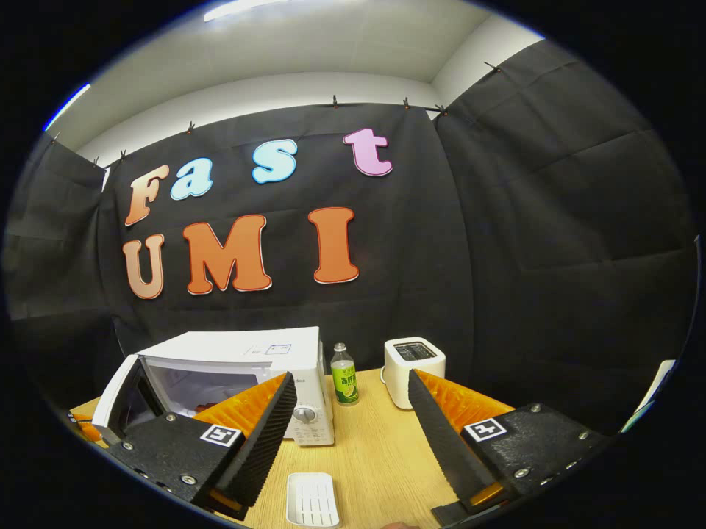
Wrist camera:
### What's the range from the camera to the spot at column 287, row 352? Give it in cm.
39

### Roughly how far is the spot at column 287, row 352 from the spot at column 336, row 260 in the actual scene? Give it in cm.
47

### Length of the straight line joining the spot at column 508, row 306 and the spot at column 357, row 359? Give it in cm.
60

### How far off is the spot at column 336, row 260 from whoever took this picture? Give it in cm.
81

